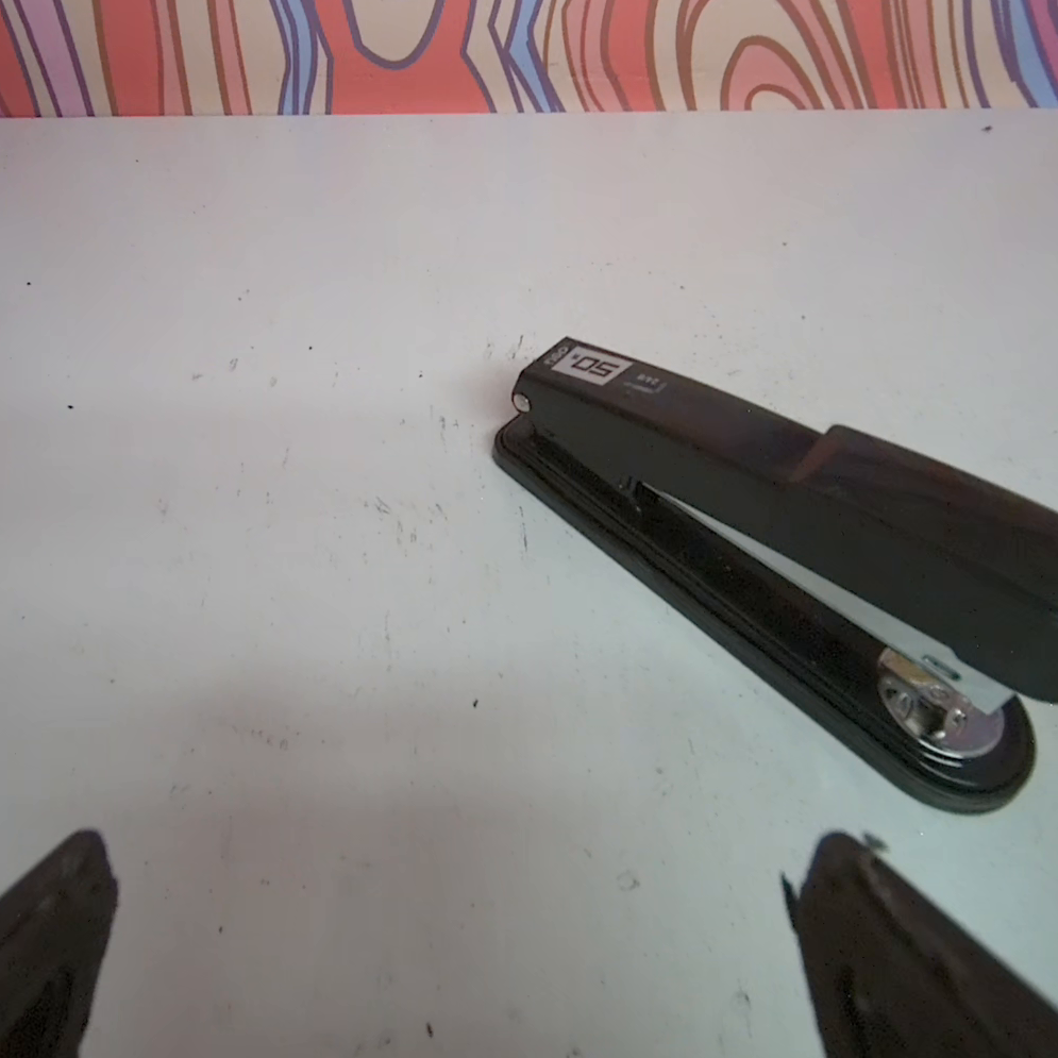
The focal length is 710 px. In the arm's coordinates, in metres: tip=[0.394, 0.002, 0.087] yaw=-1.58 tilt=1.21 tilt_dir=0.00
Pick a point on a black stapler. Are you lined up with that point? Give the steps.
Black stapler: at (820, 549)
Spot straight below the gripper: (459, 982)
Gap right in the image ≈ 0.082 m
Gap up in the image ≈ 0.069 m
Image right, in the arm's axes = (cos(yaw), sin(yaw)) = (cos(-1.58), sin(-1.58)) = (-0.009, -1.000)
Image up, in the arm's axes = (-sin(yaw), cos(yaw)) = (1.000, -0.009)
Move = gap right × image right + gap up × image up = 0.082 × (-0.009, -1.000) + 0.069 × (1.000, -0.009) = (0.068, -0.083) m
Target = tip + move = (0.394, 0.002) + (0.068, -0.083) = (0.462, -0.081) m
Length of the move = √(0.068² + (-0.083)²) = 0.107 m
Lined up (within 0.02 m)? 0.107 ≥ 0.02, so no
